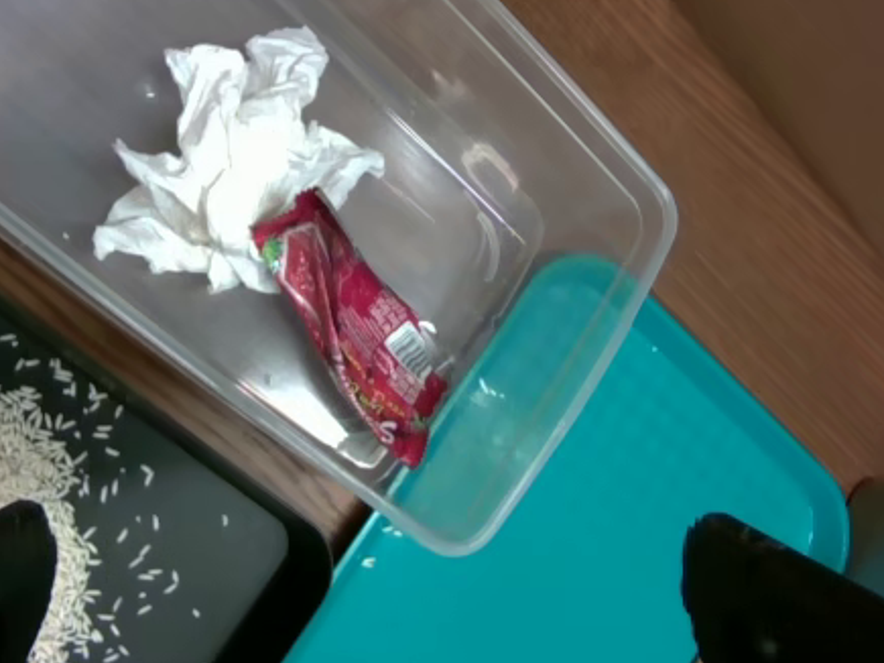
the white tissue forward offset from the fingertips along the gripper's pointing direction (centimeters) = 20.3
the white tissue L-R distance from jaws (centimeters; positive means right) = -4.9
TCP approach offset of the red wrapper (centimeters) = 20.4
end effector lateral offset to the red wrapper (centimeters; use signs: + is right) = -0.4
